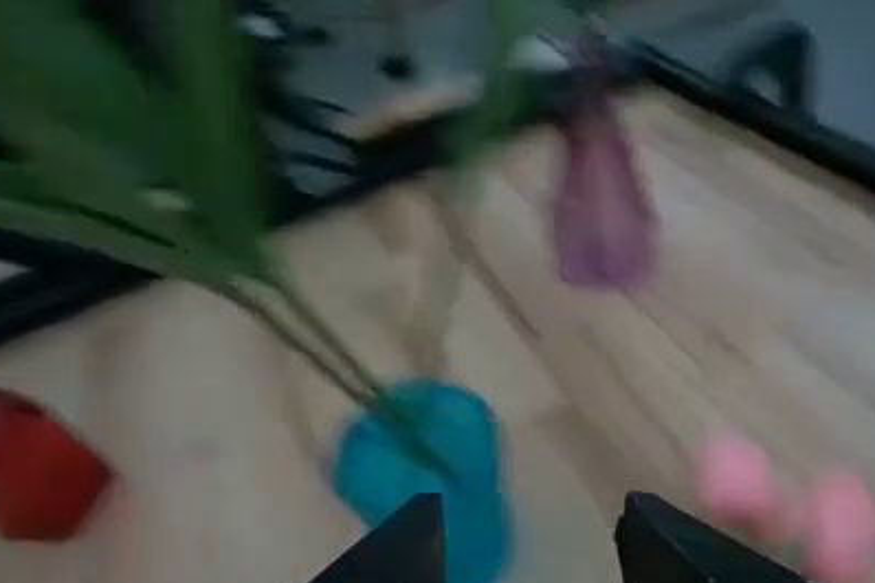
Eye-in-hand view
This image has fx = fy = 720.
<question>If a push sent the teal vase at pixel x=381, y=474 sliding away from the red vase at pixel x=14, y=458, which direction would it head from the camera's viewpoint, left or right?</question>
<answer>Right.</answer>
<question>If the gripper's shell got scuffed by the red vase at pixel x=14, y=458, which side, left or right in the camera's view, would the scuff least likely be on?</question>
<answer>Right.</answer>
